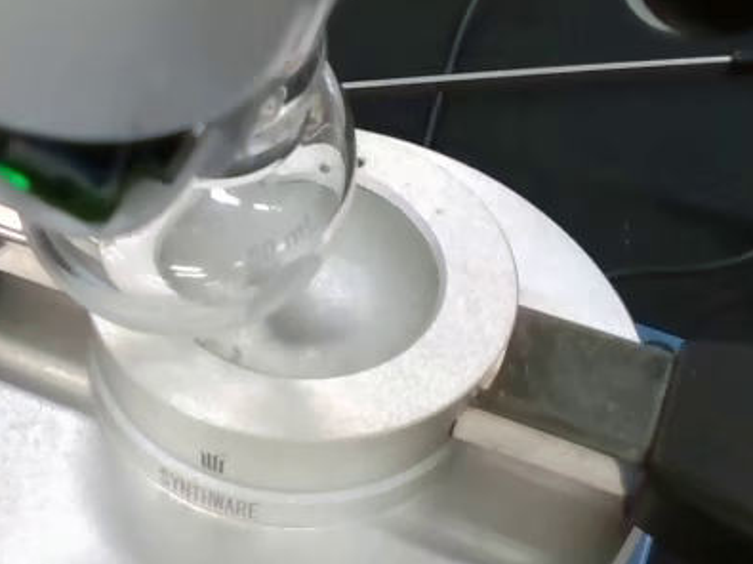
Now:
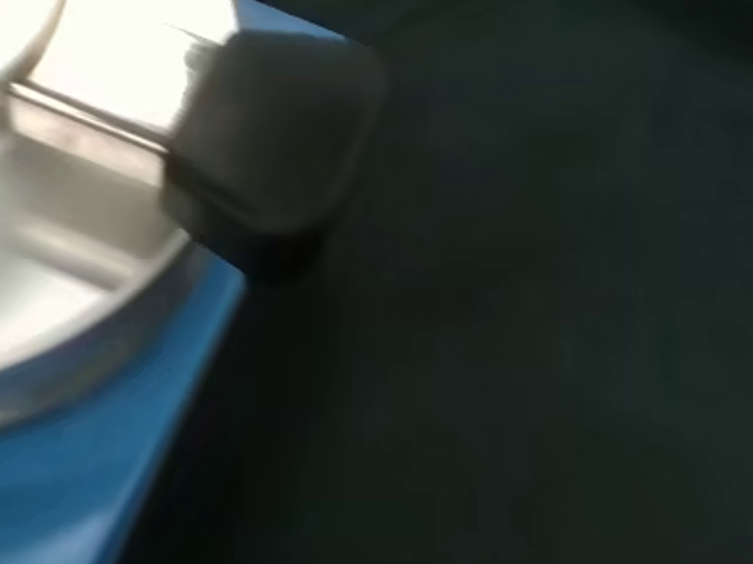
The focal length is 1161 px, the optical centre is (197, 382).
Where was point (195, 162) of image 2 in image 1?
[687, 473]
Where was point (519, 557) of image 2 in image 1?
out of view
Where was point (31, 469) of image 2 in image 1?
out of view
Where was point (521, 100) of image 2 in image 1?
out of view
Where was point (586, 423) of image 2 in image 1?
out of view
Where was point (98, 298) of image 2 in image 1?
out of view
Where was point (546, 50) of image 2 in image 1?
out of view
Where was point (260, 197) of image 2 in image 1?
out of view
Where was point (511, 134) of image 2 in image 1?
out of view
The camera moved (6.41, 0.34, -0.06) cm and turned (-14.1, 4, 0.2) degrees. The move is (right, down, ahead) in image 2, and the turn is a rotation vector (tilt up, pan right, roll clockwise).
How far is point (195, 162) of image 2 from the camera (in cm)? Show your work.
Match in image 1: (687, 473)
Lens distortion: small
Without the rotation = (687, 473) rotated by (14.1, -4, -0.2) degrees = (598, 185)
Shift in x = 598 - 195 = 403 px
Pixels from centre = 598 - 197 = 401 px
Depth = (focal length * move right - pixels from centre * move ahead) / shift = (1161 * 6.41 - 401 * (-0.06)) / 403 = (7442.01 - (-24.06)) / 403 = 7466.07 / 403 = 18.5 cm
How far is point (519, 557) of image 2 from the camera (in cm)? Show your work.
Match in image 1: out of view, so can't triangulate
Depth by eye: about 28.9 cm
